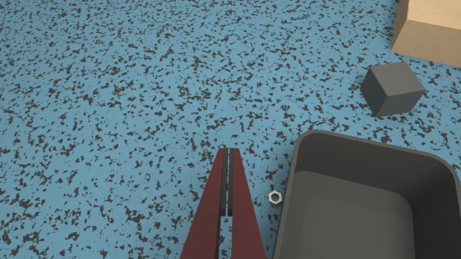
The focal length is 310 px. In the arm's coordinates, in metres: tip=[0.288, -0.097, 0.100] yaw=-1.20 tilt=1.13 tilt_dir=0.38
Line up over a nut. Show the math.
Nut: pixel (277, 195)
Spot straight below the gripper: (236, 219)
Offset right in the picture ≈ 0.033 m
Offset up in the picture ≈ 0.017 m
Picture right, in the arm's axes = (cos(yaw), sin(yaw)) = (cos(-1.20), sin(-1.20)) = (0.362, -0.932)
Picture up, in the arm's axes = (-sin(yaw), cos(yaw)) = (0.932, 0.362)
Move = offset right · picture right + offset up · picture up = 0.033 · (0.362, -0.932) + 0.017 · (0.932, 0.362) = (0.028, -0.025) m
Goal = tip + move = (0.288, -0.097) + (0.028, -0.025) = (0.316, -0.122) m
Distance to move = √(0.028² + (-0.025)²) = 0.038 m
Lined up before moving (within 0.02 m)? 0.038 ≥ 0.02, so no
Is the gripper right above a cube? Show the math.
Cube: pixel (391, 89)
Spot straight below the gripper: (236, 219)
Offset right in the picture ≈ 0.135 m
Offset up in the picture ≈ 0.097 m
Picture right, in the arm's axes = (cos(yaw), sin(yaw)) = (cos(-1.20), sin(-1.20)) = (0.362, -0.932)
Picture up, in the arm's axes = (-sin(yaw), cos(yaw)) = (0.932, 0.362)
Move = offset right · picture right + offset up · picture up = 0.135 · (0.362, -0.932) + 0.097 · (0.932, 0.362) = (0.139, -0.091) m
Goal = tip + move = (0.288, -0.097) + (0.139, -0.091) = (0.427, -0.188) m
Distance to move = √(0.139² + (-0.091)²) = 0.166 m
Lined up (within 0.02 m)? 0.166 ≥ 0.02, so no
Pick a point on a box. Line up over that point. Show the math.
Box: pixel (455, 22)
Spot straight below the gripper: (236, 219)
Offset right in the picture ≈ 0.212 m
Offset up in the picture ≈ 0.168 m
Picture right, in the arm's axes = (cos(yaw), sin(yaw)) = (cos(-1.20), sin(-1.20)) = (0.362, -0.932)
Picture up, in the arm's axes = (-sin(yaw), cos(yaw)) = (0.932, 0.362)
Move = offset right · picture right + offset up · picture up = 0.212 · (0.362, -0.932) + 0.168 · (0.932, 0.362) = (0.233, -0.137) m
Goal = tip + move = (0.288, -0.097) + (0.233, -0.137) = (0.521, -0.234) m
Distance to move = √(0.233² + (-0.137)²) = 0.270 m
Lined up before moving (within 0.02 m)? 0.270 ≥ 0.02, so no
